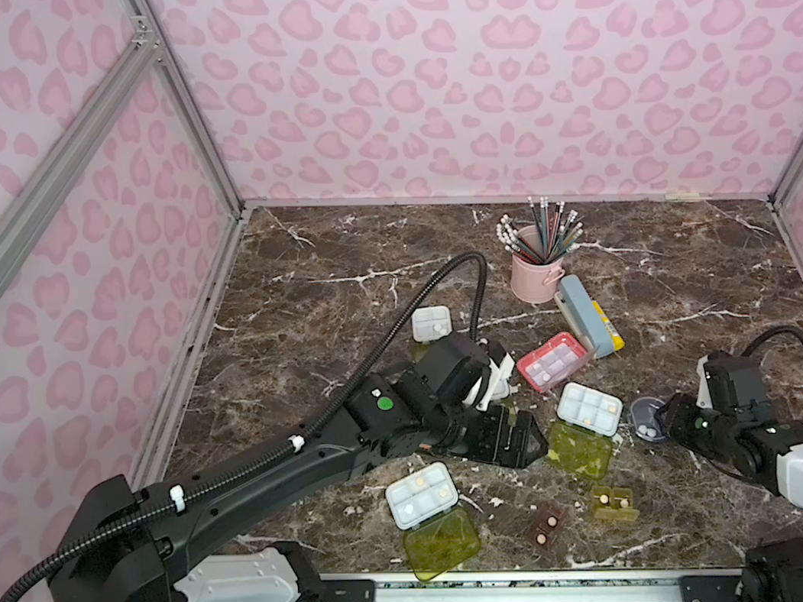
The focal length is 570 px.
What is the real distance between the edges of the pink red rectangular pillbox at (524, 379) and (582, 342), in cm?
12.1
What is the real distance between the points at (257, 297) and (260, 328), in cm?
7.1
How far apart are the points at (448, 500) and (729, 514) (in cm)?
40.8
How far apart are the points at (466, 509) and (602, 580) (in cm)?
20.9
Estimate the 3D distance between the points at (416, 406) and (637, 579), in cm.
44.4
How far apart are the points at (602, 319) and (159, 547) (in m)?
0.75
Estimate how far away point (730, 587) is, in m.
0.77
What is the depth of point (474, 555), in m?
0.80
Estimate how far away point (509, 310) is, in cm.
105.9
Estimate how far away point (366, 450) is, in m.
0.53
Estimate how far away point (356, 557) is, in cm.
80.1
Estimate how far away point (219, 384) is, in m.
0.97
